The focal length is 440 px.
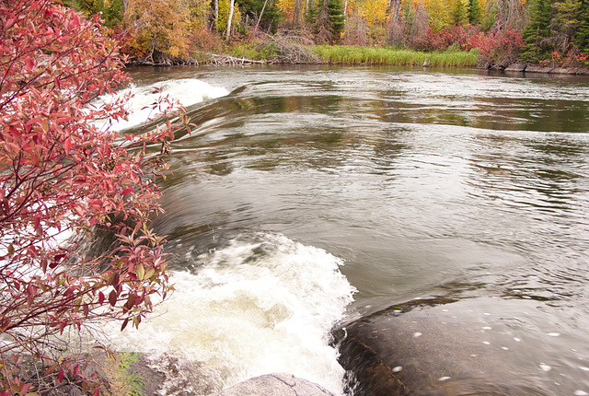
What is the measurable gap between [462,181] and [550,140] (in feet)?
12.7

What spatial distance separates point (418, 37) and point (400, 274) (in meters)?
42.8

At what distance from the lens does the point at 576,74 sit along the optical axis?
2630 cm

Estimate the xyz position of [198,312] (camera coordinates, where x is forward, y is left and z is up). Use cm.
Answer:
(348, 75, -90)

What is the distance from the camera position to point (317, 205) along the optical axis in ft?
18.6

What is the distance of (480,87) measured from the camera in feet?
60.9

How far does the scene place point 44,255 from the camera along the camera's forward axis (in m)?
2.17

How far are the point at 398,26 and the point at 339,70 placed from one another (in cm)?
1995

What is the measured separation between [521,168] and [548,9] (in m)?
27.8

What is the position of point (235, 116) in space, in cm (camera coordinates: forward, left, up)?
(1158, 155, 212)

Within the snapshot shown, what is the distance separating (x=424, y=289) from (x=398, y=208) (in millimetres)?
1901

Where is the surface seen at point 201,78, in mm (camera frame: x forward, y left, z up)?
(20266, 4263, 5438)

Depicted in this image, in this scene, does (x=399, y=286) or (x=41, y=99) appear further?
(x=399, y=286)

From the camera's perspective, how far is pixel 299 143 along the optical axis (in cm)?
870

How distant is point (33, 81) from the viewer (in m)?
2.06

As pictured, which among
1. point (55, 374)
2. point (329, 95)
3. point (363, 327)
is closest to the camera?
point (55, 374)

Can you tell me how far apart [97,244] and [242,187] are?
2.07m

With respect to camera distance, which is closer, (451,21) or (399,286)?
(399,286)

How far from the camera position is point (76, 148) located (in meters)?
2.00

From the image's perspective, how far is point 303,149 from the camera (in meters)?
8.23

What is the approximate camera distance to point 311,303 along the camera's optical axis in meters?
3.72

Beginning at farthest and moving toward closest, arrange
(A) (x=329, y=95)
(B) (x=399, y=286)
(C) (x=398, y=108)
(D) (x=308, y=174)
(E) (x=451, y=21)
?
1. (E) (x=451, y=21)
2. (A) (x=329, y=95)
3. (C) (x=398, y=108)
4. (D) (x=308, y=174)
5. (B) (x=399, y=286)
